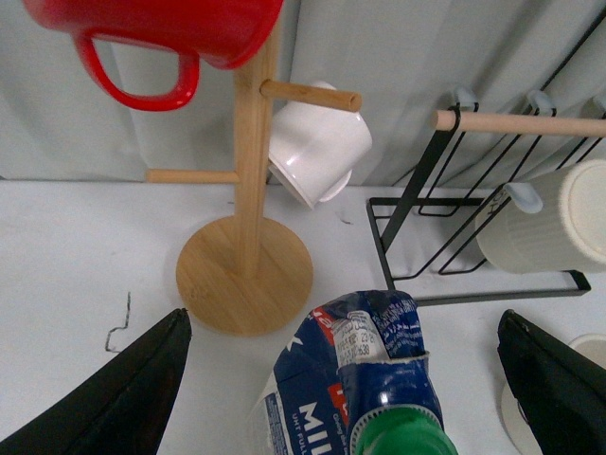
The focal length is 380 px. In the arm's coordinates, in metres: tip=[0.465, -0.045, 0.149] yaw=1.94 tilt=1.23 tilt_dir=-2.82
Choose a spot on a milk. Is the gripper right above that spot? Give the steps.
Milk: at (374, 371)
Spot straight below the gripper: (282, 424)
Error right in the image ≈ 0.018 m
Error up in the image ≈ -0.005 m (measured parallel to the ground, though from here the point appears above the landing spot)
Image right, in the arm's axes = (cos(yaw), sin(yaw)) = (cos(1.94), sin(1.94)) = (-0.361, 0.933)
Image up, in the arm's axes = (-sin(yaw), cos(yaw)) = (-0.933, -0.361)
Move = error right * image right + error up * image up = 0.018 * (-0.361, 0.933) + (-0.005) * (-0.933, -0.361) = (-0.002, 0.019) m
New position = tip + move = (0.465, -0.045) + (-0.002, 0.019) = (0.463, -0.026) m
Length of the move = sqrt((-0.002)^2 + 0.019^2) = 0.019 m
Lined up (within 0.02 m)? 0.019 < 0.02, so yes
